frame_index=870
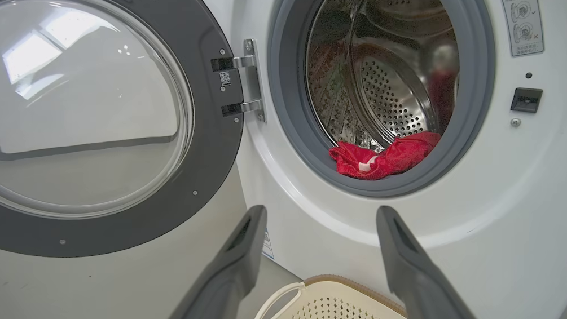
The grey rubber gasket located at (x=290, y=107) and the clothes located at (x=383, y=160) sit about 18.6 cm from each other.
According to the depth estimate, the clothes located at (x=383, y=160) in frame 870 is 44.9 cm from the camera.
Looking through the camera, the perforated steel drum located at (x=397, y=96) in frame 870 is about 70.5 cm away.
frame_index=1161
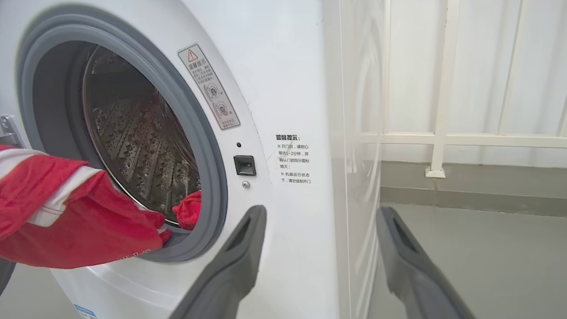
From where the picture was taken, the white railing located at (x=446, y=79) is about 99.1 cm away.
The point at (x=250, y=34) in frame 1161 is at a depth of 22.8 cm.
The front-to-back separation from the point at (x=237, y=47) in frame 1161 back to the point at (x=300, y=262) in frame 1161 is 5.6 cm.
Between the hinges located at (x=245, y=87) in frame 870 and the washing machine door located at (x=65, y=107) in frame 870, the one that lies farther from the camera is the hinges.
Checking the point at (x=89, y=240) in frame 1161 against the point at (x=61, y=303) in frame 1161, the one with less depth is the point at (x=89, y=240) in frame 1161.
